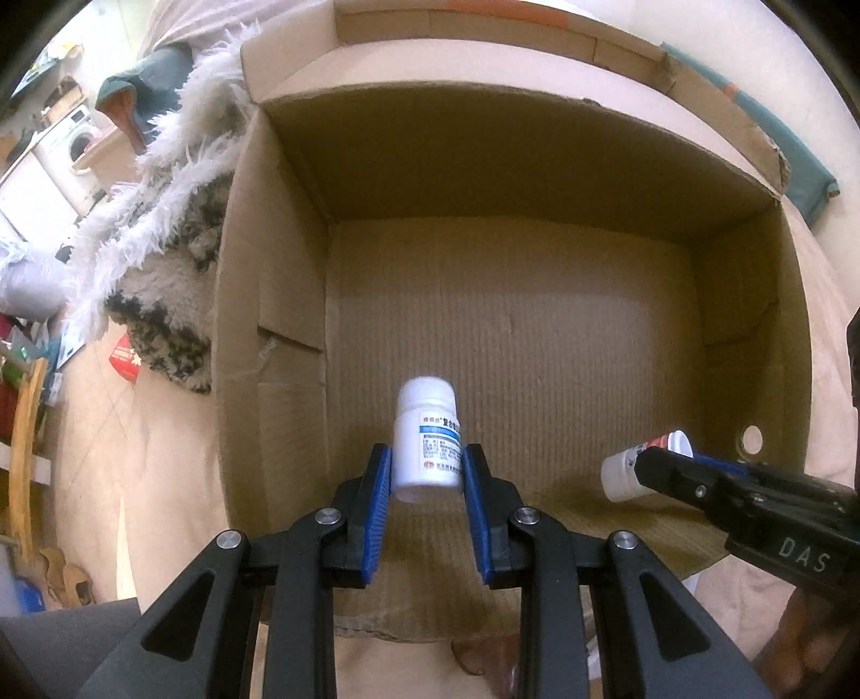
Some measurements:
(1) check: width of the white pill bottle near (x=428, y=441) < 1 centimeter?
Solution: No
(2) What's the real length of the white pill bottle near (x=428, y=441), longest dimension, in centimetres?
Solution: 4.5 centimeters or so.
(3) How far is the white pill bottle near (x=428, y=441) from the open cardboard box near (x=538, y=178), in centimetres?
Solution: ~13.3 centimeters
